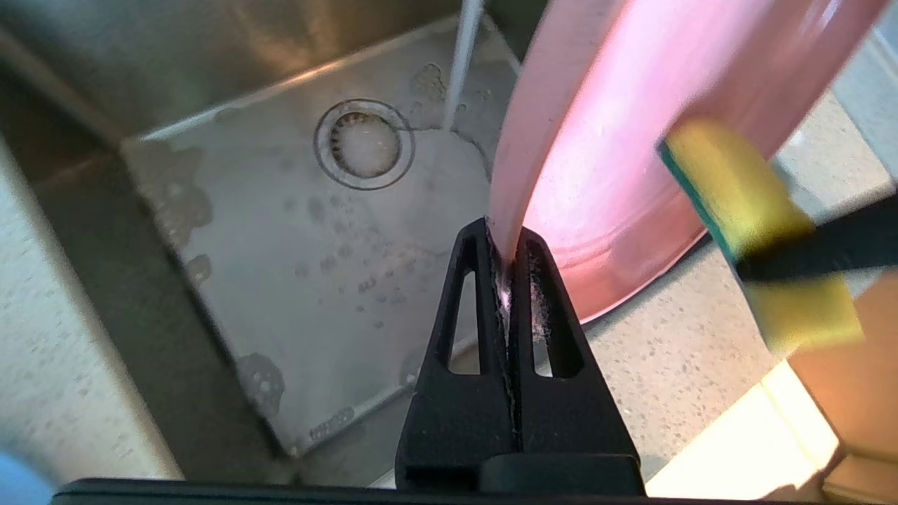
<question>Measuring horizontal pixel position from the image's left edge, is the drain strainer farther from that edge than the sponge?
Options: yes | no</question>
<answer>no</answer>
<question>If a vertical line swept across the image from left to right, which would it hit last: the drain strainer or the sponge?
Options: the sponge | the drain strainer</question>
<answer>the sponge</answer>
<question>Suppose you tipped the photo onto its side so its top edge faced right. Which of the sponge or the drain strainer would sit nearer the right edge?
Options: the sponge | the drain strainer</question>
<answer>the drain strainer</answer>
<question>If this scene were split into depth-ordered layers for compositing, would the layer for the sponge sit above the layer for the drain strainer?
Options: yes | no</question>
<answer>yes</answer>
